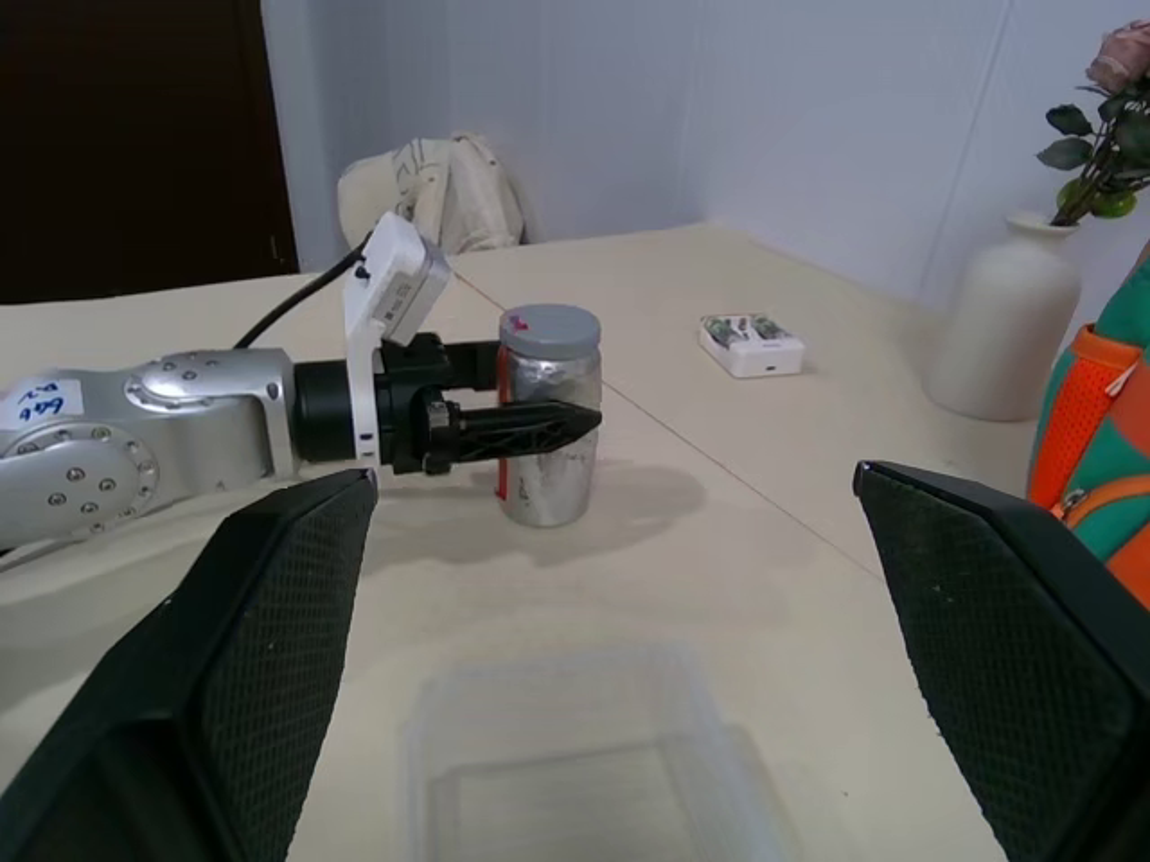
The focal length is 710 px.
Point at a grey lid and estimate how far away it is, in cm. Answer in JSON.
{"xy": [536, 331], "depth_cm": 33.6}
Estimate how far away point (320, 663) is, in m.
0.081
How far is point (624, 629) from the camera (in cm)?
32.4
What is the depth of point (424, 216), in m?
1.356
